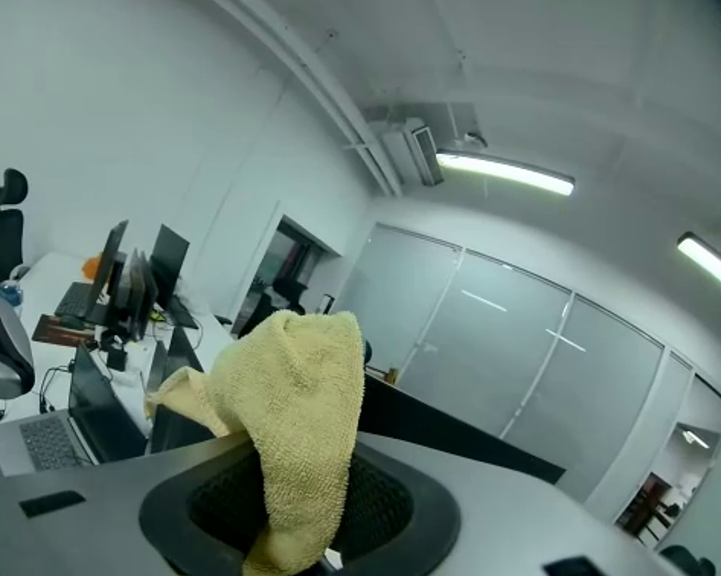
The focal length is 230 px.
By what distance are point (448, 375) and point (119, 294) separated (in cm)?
269.3

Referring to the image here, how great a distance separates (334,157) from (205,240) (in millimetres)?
1673

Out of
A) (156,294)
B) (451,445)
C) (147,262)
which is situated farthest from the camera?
(147,262)

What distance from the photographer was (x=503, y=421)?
1.879 meters

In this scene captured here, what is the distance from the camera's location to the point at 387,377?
2.274 m

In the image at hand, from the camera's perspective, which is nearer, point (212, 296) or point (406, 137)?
point (212, 296)

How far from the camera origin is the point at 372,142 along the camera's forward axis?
2244 mm

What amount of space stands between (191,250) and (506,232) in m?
3.055

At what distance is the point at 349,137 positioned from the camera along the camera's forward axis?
2.160 metres

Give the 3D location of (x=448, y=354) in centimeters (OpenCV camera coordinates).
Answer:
(91.9, 65.6, 228.9)

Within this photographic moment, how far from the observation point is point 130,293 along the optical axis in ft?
2.556

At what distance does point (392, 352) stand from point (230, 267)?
1930mm

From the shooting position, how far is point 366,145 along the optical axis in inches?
87.41

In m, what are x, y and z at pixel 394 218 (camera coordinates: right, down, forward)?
(0.443, -0.892, 2.985)

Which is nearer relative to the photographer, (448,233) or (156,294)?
(156,294)

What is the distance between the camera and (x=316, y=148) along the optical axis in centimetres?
222.2

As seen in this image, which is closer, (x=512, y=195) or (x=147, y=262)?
(x=147, y=262)

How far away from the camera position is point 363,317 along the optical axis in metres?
2.830

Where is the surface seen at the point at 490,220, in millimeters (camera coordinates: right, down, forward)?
(1438, -754, 2453)

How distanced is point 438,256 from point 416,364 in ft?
3.973

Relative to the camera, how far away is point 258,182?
1.871m

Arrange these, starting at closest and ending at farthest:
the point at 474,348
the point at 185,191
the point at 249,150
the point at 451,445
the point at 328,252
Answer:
the point at 451,445 < the point at 185,191 < the point at 249,150 < the point at 474,348 < the point at 328,252

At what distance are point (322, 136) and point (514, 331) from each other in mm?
2720
